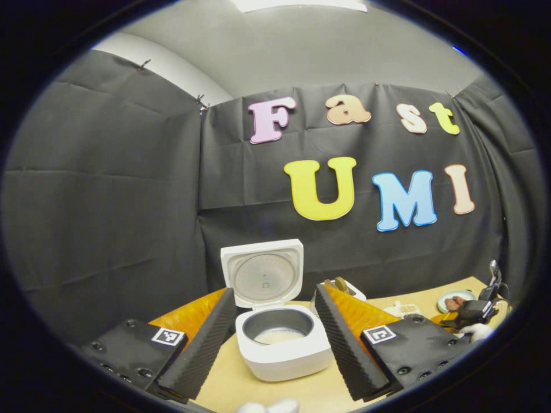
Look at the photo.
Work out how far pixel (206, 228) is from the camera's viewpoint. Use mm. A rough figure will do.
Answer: 967
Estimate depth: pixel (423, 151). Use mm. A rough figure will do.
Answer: 704
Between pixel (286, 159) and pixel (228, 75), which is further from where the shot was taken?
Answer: pixel (228, 75)
